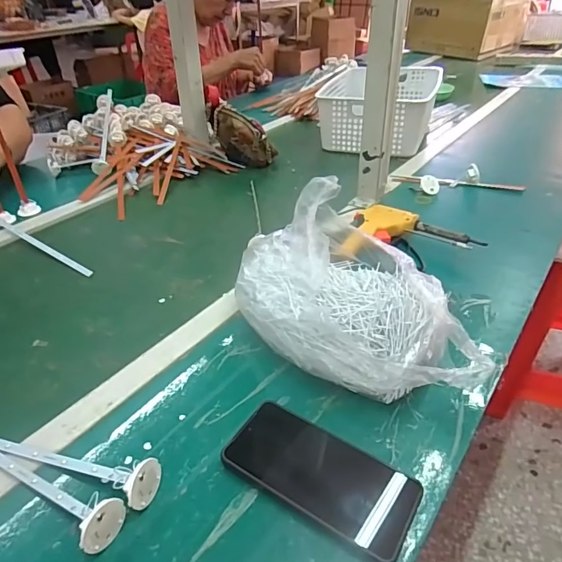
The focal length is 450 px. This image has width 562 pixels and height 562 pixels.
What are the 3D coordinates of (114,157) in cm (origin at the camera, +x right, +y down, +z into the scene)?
(-36.3, -26.8, 97.7)

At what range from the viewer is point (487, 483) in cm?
118.7

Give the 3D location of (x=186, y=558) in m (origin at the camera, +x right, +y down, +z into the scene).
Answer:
(-0.072, 0.212, 0.340)

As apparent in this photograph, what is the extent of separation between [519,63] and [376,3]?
165.2cm

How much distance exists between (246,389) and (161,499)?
0.454 ft

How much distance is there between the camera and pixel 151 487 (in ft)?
1.216

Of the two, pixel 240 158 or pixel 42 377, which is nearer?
pixel 42 377

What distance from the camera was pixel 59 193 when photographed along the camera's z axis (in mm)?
986

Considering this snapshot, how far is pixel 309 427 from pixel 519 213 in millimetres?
604

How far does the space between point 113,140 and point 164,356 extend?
68.1 cm

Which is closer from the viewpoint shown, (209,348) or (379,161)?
(209,348)

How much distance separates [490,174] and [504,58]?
1.351 meters

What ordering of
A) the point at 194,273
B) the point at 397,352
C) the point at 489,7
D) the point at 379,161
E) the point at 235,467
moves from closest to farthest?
the point at 235,467
the point at 397,352
the point at 194,273
the point at 379,161
the point at 489,7

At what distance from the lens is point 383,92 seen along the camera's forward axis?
0.730m

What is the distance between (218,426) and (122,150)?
2.506 ft

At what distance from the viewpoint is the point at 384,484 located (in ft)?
1.249

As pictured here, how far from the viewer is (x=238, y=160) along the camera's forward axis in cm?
102.3

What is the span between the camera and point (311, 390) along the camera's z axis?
47.2cm

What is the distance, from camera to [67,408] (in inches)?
18.15

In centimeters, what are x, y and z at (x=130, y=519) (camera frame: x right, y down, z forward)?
(-12.3, 19.4, 36.2)

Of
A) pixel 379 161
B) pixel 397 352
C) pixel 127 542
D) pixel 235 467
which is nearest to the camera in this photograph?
pixel 127 542

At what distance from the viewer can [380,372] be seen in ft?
1.376
